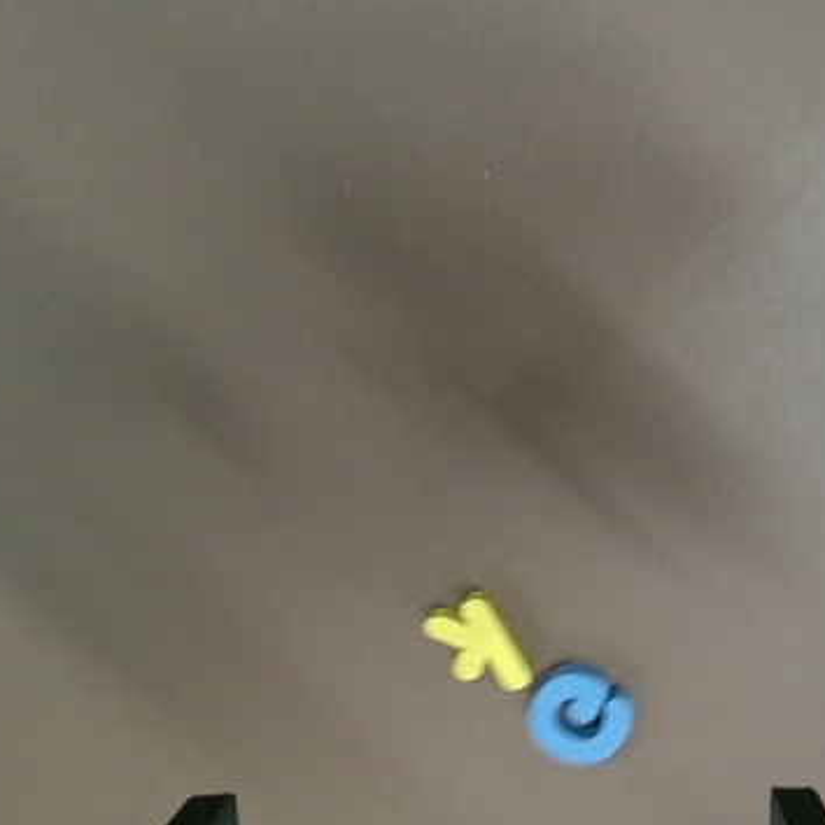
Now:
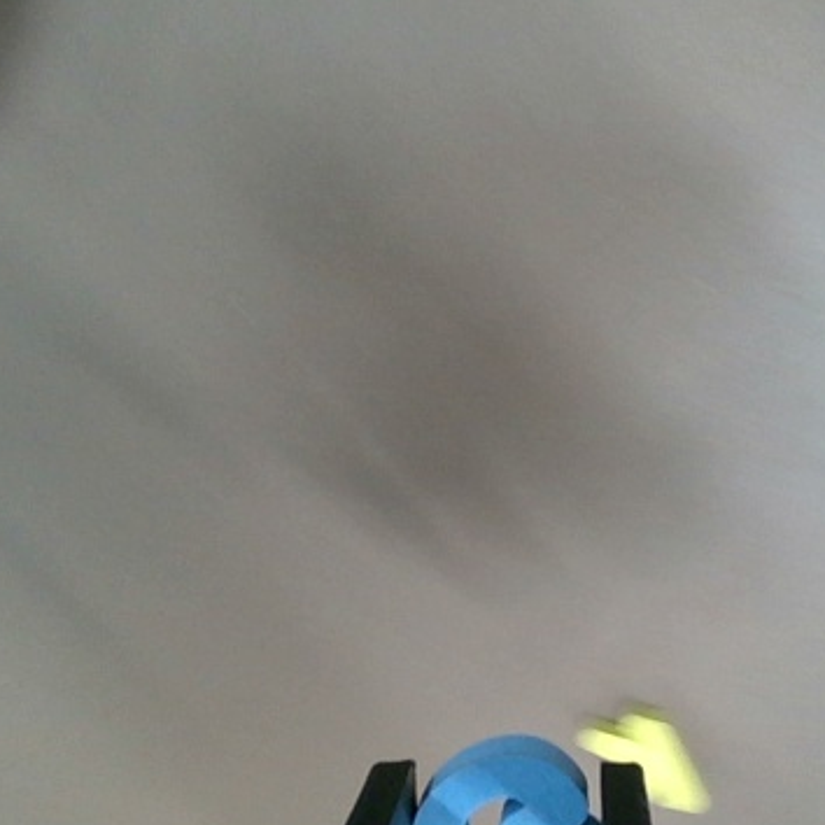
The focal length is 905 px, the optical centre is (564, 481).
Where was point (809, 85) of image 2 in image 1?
out of view
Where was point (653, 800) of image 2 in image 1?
[501, 684]
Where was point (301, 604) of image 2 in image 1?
[164, 518]
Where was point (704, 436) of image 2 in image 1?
[511, 325]
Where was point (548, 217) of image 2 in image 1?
[346, 127]
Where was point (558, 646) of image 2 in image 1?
[400, 540]
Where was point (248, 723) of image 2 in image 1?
[127, 638]
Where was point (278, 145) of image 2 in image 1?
[98, 79]
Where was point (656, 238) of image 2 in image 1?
[445, 138]
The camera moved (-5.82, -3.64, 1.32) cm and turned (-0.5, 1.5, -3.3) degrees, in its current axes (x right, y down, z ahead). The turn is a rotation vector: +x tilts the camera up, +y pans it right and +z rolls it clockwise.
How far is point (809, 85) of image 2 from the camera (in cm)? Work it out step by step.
In image 1: out of view, so can't triangulate
Estimated depth ≈ 22.3 cm
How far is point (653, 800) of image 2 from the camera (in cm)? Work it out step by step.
In image 1: (501, 684)
Lens distortion: small
Without the rotation = (501, 684) rotated by (0.5, -1.5, 3.3) degrees = (466, 672)
Shift in x = 466 − 653 = -187 px
Pixels from centre = 466 − 564 = -98 px
Depth = (focal length × move right − pixels from centre × move ahead) / shift = (905 × (-5.82) − (-98) × 1.32) / (-187) = (-5267.1 − (-129.36)) / (-187) = -5137.74 / (-187) = 27.5 cm
